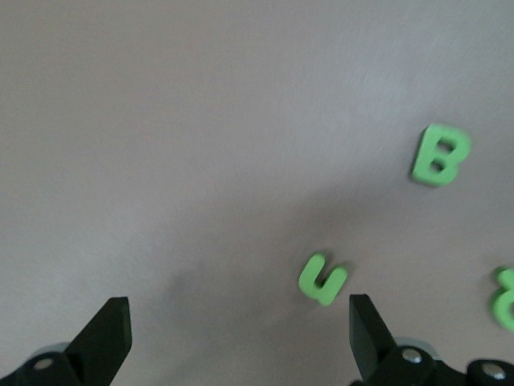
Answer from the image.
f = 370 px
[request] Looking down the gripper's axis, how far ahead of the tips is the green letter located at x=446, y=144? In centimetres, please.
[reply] 1.6 cm.
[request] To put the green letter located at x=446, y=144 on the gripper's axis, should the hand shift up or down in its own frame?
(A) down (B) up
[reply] (B)
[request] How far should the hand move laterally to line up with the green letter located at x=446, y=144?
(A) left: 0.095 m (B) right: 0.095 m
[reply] (B)
